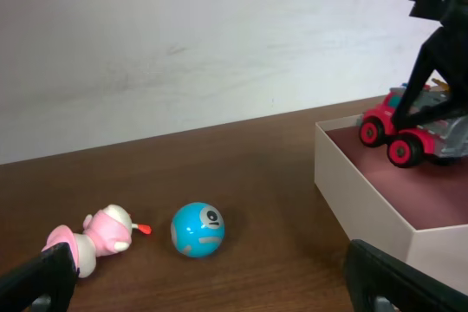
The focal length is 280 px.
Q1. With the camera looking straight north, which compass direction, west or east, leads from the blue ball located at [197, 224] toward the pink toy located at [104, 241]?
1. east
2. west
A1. 2.

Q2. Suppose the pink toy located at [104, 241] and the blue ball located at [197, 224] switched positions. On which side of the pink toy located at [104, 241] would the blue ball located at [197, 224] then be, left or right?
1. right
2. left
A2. 2.

